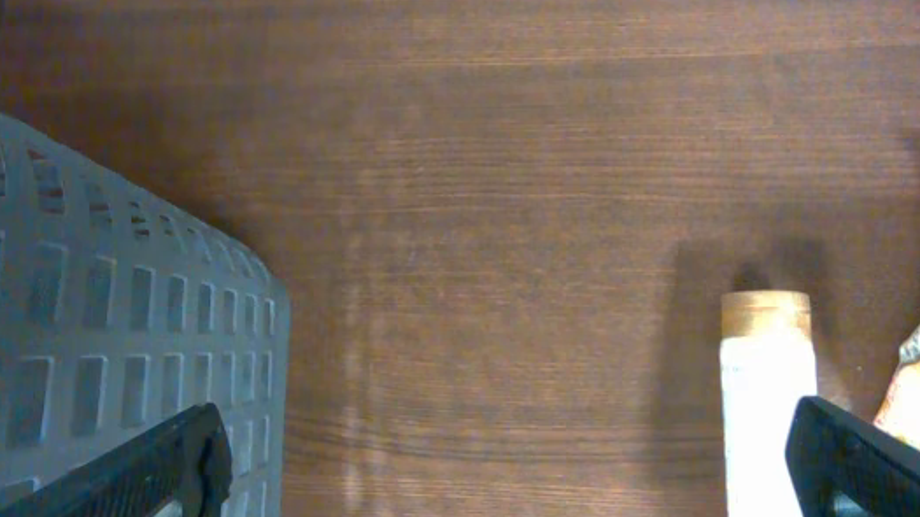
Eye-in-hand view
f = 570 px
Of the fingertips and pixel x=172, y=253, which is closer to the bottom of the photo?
The fingertips.

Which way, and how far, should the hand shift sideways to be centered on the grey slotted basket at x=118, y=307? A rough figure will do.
15 centimetres left.

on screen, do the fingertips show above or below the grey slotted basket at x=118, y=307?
Below.

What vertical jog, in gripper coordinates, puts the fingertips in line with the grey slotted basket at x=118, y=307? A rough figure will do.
5 centimetres down.

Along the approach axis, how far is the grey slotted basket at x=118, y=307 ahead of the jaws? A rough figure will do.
Approximately 11 centimetres.

